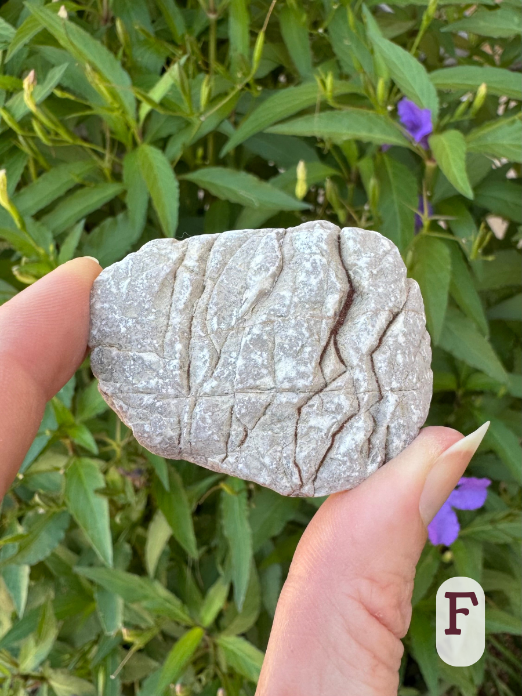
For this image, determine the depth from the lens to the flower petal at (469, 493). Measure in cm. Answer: 39.7 centimetres
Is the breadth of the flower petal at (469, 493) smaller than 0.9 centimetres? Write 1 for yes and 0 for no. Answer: 0
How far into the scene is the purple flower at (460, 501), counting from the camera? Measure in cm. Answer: 39.5 centimetres
